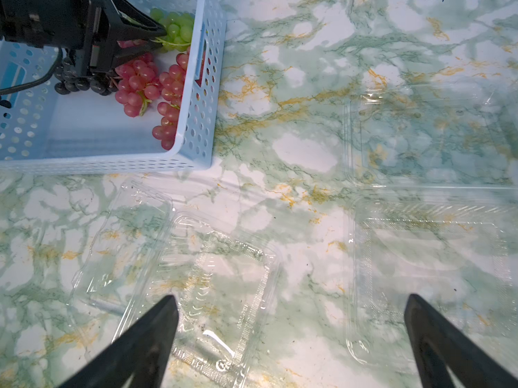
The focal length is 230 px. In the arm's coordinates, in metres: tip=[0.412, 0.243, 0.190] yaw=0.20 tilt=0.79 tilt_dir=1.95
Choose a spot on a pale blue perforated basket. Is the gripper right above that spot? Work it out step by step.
Pale blue perforated basket: at (82, 162)
Going straight down, the gripper lands at: (312, 274)
Gap right in the image ≈ -0.265 m
Gap up in the image ≈ 0.115 m
Image right, in the arm's axes = (cos(yaw), sin(yaw)) = (cos(0.20), sin(0.20)) = (0.980, 0.199)
Image up, in the arm's axes = (-sin(yaw), cos(yaw)) = (-0.199, 0.980)
Move = gap right × image right + gap up × image up = -0.265 × (0.980, 0.199) + 0.115 × (-0.199, 0.980) = (-0.283, 0.060) m
Goal = tip + move = (0.412, 0.243) + (-0.283, 0.060) = (0.129, 0.303) m
Distance to move = √((-0.283)² + 0.060²) = 0.289 m
Lined up (within 0.02 m)? 0.289 ≥ 0.02, so no
